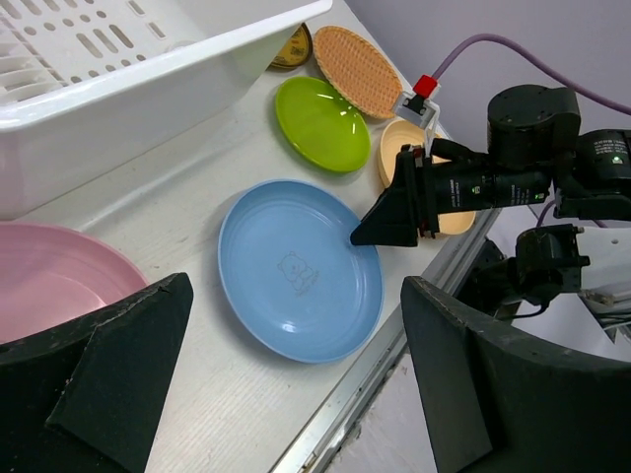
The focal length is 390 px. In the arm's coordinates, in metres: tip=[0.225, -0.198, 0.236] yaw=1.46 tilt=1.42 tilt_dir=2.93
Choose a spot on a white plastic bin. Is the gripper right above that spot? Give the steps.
White plastic bin: at (105, 78)
Where the gripper would land: (159, 373)
Gap right in the image ≈ -0.088 m
Gap up in the image ≈ 0.113 m
Image right, in the arm's axes = (cos(yaw), sin(yaw)) = (cos(1.46), sin(1.46)) = (0.111, 0.994)
Image up, in the arm's axes = (-sin(yaw), cos(yaw)) = (-0.994, 0.111)
Move = gap right × image right + gap up × image up = -0.088 × (0.111, 0.994) + 0.113 × (-0.994, 0.111) = (-0.122, -0.075) m
New position = tip + move = (0.225, -0.198) + (-0.122, -0.075) = (0.103, -0.273) m
Distance to move = √((-0.122)² + (-0.075)²) = 0.143 m
Lined up (within 0.02 m)? 0.143 ≥ 0.02, so no
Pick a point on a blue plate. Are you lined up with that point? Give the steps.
Blue plate: at (306, 290)
Where the gripper would land: (159, 373)
Gap right in the image ≈ 0.137 m
Gap up in the image ≈ 0.100 m
Image right, in the arm's axes = (cos(yaw), sin(yaw)) = (cos(1.46), sin(1.46)) = (0.111, 0.994)
Image up, in the arm's axes = (-sin(yaw), cos(yaw)) = (-0.994, 0.111)
Move = gap right × image right + gap up × image up = 0.137 × (0.111, 0.994) + 0.100 × (-0.994, 0.111) = (-0.084, 0.147) m
New position = tip + move = (0.225, -0.198) + (-0.084, 0.147) = (0.141, -0.051) m
Distance to move = √((-0.084)² + 0.147²) = 0.169 m
Lined up (within 0.02 m)? 0.169 ≥ 0.02, so no
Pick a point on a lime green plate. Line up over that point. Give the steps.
Lime green plate: at (327, 130)
Where the gripper would land: (159, 373)
Gap right in the image ≈ 0.161 m
Gap up in the image ≈ 0.335 m
Image right, in the arm's axes = (cos(yaw), sin(yaw)) = (cos(1.46), sin(1.46)) = (0.111, 0.994)
Image up, in the arm's axes = (-sin(yaw), cos(yaw)) = (-0.994, 0.111)
Move = gap right × image right + gap up × image up = 0.161 × (0.111, 0.994) + 0.335 × (-0.994, 0.111) = (-0.315, 0.197) m
New position = tip + move = (0.225, -0.198) + (-0.315, 0.197) = (-0.090, -0.001) m
Distance to move = √((-0.315)² + 0.197²) = 0.372 m
Lined up already (within 0.02 m)? 0.372 ≥ 0.02, so no
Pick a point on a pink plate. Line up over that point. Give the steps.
Pink plate: at (60, 275)
Where the gripper would land: (159, 373)
Gap right in the image ≈ -0.090 m
Gap up in the image ≈ 0.065 m
Image right, in the arm's axes = (cos(yaw), sin(yaw)) = (cos(1.46), sin(1.46)) = (0.111, 0.994)
Image up, in the arm's axes = (-sin(yaw), cos(yaw)) = (-0.994, 0.111)
Move = gap right × image right + gap up × image up = -0.090 × (0.111, 0.994) + 0.065 × (-0.994, 0.111) = (-0.075, -0.082) m
New position = tip + move = (0.225, -0.198) + (-0.075, -0.082) = (0.150, -0.280) m
Distance to move = √((-0.075)² + (-0.082)²) = 0.111 m
Lined up already (within 0.02 m)? 0.111 ≥ 0.02, so no
